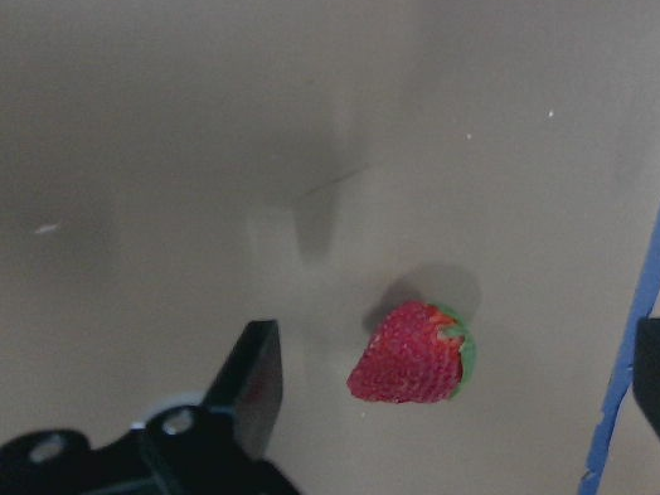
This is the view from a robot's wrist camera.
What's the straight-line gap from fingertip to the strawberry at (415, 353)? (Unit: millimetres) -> 17 millimetres
